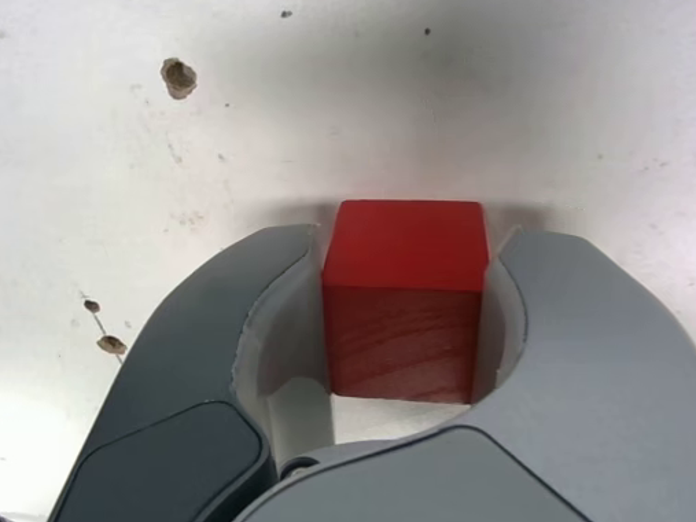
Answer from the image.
does pixel (402, 29) sit further than 5.7 centimeters away from the lens
Yes.

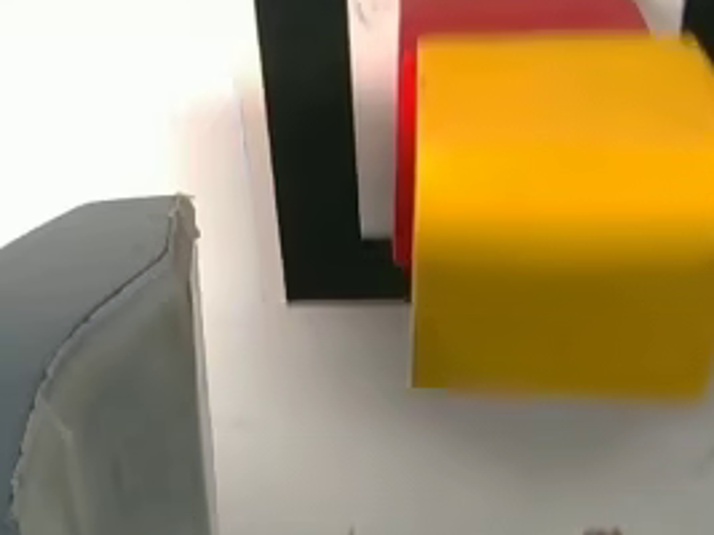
does pixel (177, 167) sit further than 10 centimeters away from the lens
Yes.

